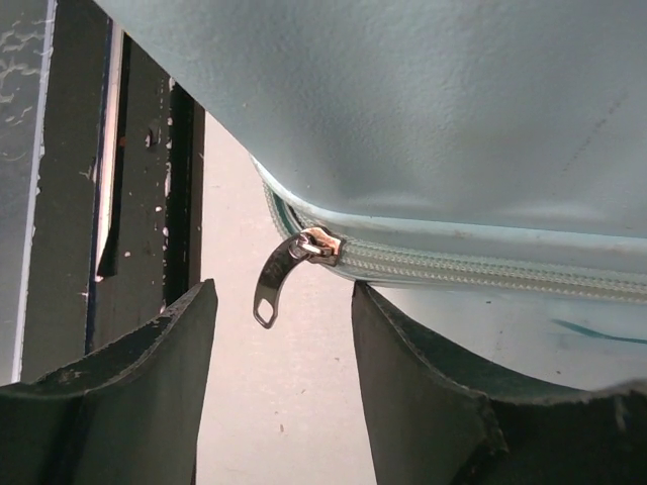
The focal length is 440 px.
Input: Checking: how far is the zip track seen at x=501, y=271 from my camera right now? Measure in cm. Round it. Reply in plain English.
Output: The estimated depth of the zip track seen at x=501, y=271 from the camera is 12 cm.
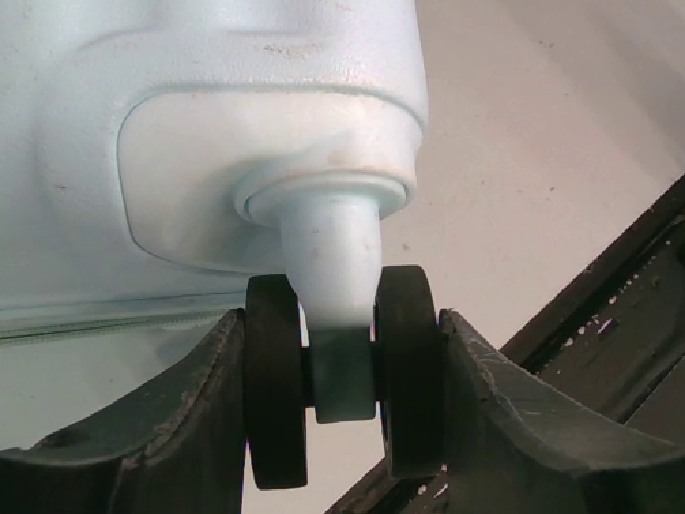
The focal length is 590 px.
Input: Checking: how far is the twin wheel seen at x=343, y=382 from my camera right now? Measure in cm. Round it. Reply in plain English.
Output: The estimated depth of the twin wheel seen at x=343, y=382 from the camera is 13 cm.
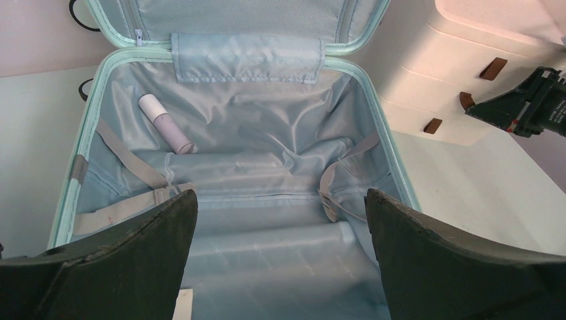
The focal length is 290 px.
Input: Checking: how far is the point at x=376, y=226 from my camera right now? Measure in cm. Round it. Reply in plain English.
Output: The estimated depth of the point at x=376, y=226 from the camera is 13 cm.
